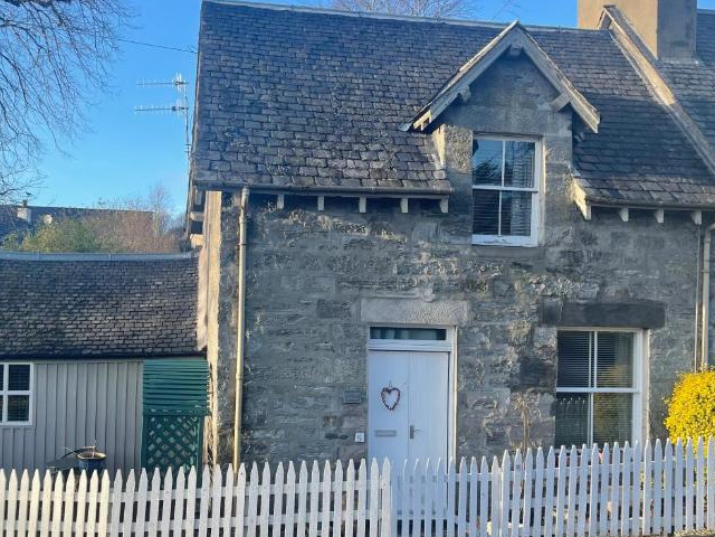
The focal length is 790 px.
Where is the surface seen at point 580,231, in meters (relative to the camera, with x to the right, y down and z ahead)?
(3.09, -0.52, 11.14)

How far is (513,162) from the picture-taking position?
11.3 m

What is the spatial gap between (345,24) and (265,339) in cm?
664

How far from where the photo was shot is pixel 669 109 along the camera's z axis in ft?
43.4

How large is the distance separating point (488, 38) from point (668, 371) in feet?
22.4

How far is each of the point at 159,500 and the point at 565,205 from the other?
6665 millimetres

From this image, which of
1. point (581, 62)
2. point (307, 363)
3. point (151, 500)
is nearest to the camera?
point (151, 500)

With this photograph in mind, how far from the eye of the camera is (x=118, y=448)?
14.1 m

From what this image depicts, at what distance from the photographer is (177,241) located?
47.5 meters

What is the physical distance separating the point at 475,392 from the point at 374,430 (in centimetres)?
144

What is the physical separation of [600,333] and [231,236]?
5.35 meters

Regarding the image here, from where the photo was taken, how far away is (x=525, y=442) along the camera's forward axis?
10734 mm

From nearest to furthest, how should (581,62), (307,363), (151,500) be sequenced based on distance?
1. (151,500)
2. (307,363)
3. (581,62)

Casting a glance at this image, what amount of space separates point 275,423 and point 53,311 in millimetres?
6674

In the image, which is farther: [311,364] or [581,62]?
[581,62]

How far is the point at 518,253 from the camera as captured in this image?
35.9 feet

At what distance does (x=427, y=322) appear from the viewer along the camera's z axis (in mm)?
10623

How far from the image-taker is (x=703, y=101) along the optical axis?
13279 millimetres

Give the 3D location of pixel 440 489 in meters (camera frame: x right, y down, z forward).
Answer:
(0.91, 2.41, 8.65)

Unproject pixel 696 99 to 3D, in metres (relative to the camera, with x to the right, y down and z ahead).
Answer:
(5.56, -2.78, 13.32)

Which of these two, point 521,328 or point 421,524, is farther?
point 521,328

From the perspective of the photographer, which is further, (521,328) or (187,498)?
(521,328)

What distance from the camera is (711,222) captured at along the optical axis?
11.4 meters
